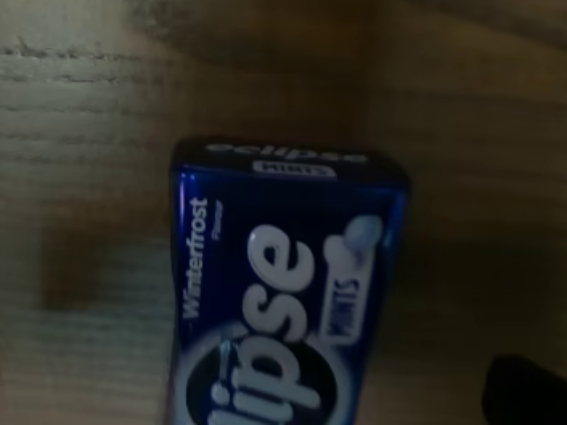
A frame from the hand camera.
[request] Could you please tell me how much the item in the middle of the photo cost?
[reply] Sorry, the photo can't show that.
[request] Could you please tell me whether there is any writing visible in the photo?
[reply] Yes, there is writing visible in the photo.
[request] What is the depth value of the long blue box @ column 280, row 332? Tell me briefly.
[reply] Maybe 85 mm.
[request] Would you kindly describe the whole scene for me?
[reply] A dark blue container of Eclipse mints in Winterfrost flavour lies on a wooden surface, with its lower end cut off by the edge of the photo. The lighting is dim, and a dark shape is visible at the lower right edge.
